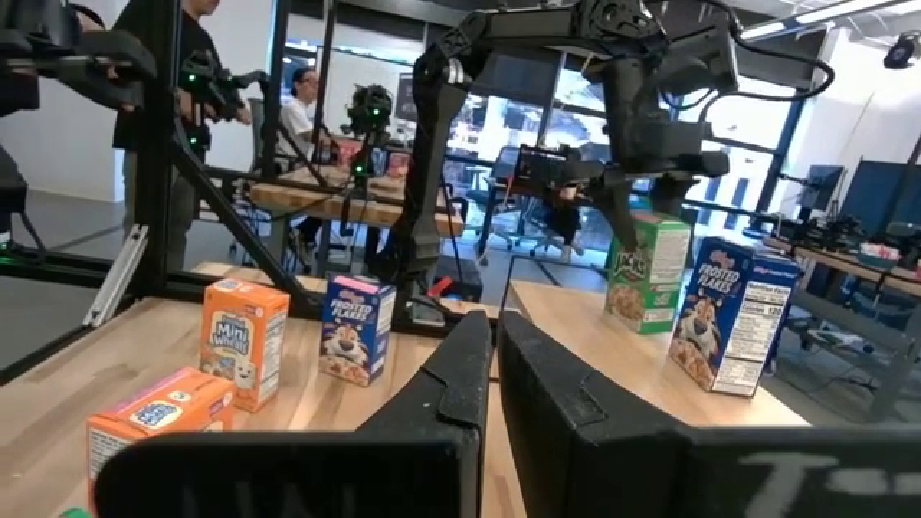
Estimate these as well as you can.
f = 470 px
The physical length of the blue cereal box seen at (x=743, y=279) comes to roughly 5 inches.
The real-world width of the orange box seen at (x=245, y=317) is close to 3 inches.
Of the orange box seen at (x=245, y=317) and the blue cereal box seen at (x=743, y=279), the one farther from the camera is the orange box.
